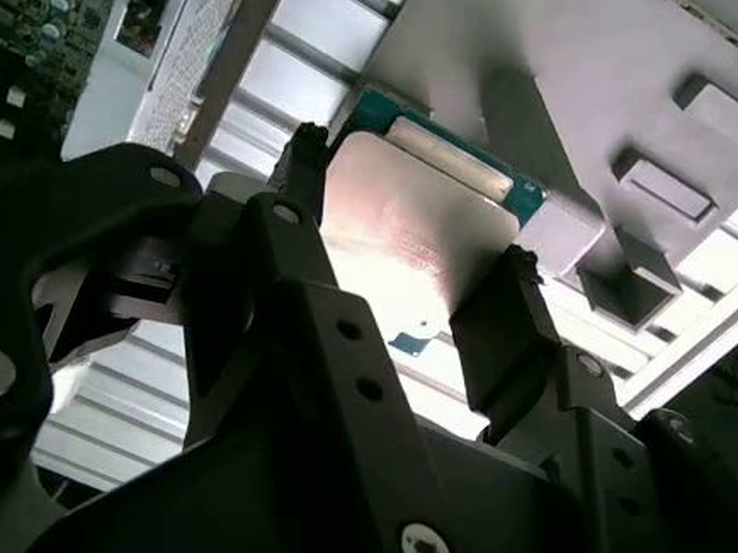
<question>Between the cpu at pixel (415,211) and the grey plastic tray at pixel (577,33), which is at greater depth?</question>
<answer>My answer is the grey plastic tray.</answer>
<question>Between the surface at (541,34) and the surface at (351,460), which is at greater depth?</question>
<answer>My answer is the surface at (541,34).</answer>
<question>Between the surface at (619,91) and the surface at (580,302), which is at greater depth?</question>
<answer>My answer is the surface at (580,302).</answer>
